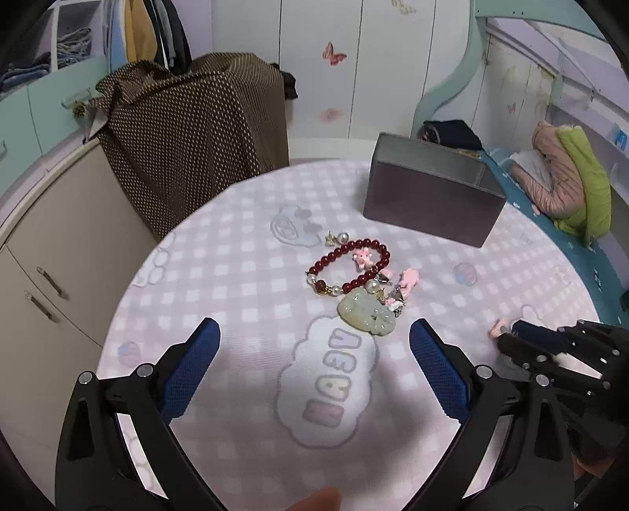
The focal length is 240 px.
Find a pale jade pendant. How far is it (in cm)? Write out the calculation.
Pixel: (368, 318)
Edge pixels: (343, 297), (393, 330)
Apparent span = √((393 - 343)² + (330 - 297)²) = 60 px
True span ≈ 4.4 cm
Depth = focal length · true span / apparent span = 240 · 4.4 / 60 = 17.6 cm
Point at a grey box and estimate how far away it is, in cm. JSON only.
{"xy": [429, 197], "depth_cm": 20.5}
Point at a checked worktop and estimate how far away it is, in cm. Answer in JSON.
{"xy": [244, 275], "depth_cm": 19.3}
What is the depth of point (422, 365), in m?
0.093
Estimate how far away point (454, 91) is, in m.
0.975
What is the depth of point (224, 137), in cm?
50.4
